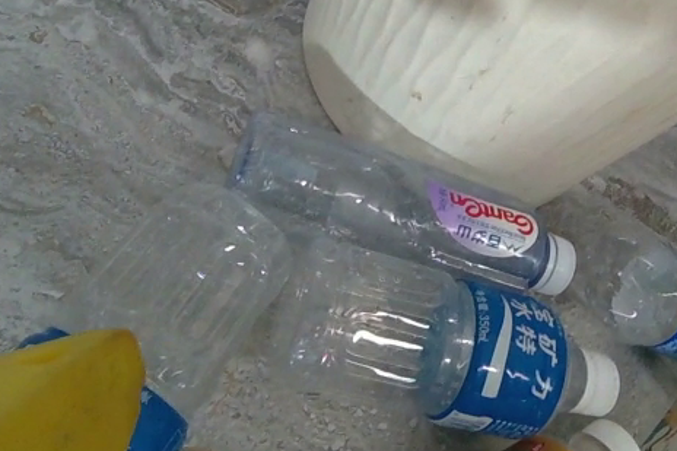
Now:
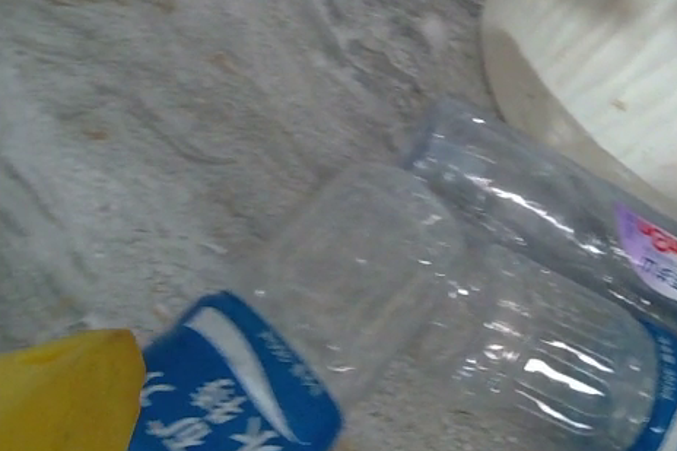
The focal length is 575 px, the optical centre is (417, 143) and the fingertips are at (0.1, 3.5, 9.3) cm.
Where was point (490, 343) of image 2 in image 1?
[317, 325]
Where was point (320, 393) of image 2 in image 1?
[149, 399]
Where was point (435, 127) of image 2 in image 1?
[252, 142]
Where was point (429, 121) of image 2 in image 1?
[248, 138]
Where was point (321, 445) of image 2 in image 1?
[164, 449]
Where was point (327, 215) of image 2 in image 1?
[146, 239]
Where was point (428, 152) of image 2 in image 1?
[248, 166]
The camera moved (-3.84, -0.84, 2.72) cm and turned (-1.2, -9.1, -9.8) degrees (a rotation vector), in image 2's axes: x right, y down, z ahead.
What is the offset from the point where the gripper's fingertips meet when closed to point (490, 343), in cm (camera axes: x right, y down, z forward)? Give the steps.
Match in image 1: (317, 325)
Lens distortion: small
With the camera's turn undone = (317, 325) rotated by (1.2, 9.1, 9.8) degrees = (382, 297)
Parallax in x = 382 - 490 = -108 px
Pixels from centre = 382 - 417 = -35 px
Depth = (focal length × move right - pixels from centre × move ahead) / parallax = (575 × (-3.84) - (-35) × 2.72) / (-108) = (-2208 - (-95.2)) / (-108) = -2112.8 / (-108) = 19.6 cm
Right of the camera = (x - centre x) × depth / focal length = (490 - 417) × 19.6 / 575 = 2.5 cm
Down from the camera = (y - centre y) × depth / focal length = (343 - 143) × 19.6 / 575 = 6.8 cm
From the fingertips = (right, down, depth) - fingertips = (2.5, 6.8, 19.6) - (0.1, 3.5, 9.3) = (2.4, 3.3, 10.3) cm
Between the fingers? no
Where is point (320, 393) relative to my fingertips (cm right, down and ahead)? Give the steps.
Match in image 1: (149, 399)
Lens distortion: small
With the camera's turn undone = (149, 399) rotated by (1.2, 9.1, 9.8) degrees = (220, 331)
Parallax in x = 220 - 320 = -100 px
Pixels from centre = 220 - 417 = -197 px
Depth = (focal length × move right - pixels from centre × move ahead) / parallax = (575 × (-3.84) - (-197) × 2.72) / (-100) = (-2208 - (-535.84)) / (-100) = -1672.16 / (-100) = 16.7 cm
Right of the camera = (x - centre x) × depth / focal length = (320 - 417) × 16.7 / 575 = -2.8 cm
Down from the camera = (y - centre y) × depth / focal length = (393 - 143) × 16.7 / 575 = 7.3 cm
From the fingertips = (right, down, depth) - fingertips = (-2.8, 7.3, 16.7) - (0.1, 3.5, 9.3) = (-2.9, 3.8, 7.4) cm
Between the fingers? no
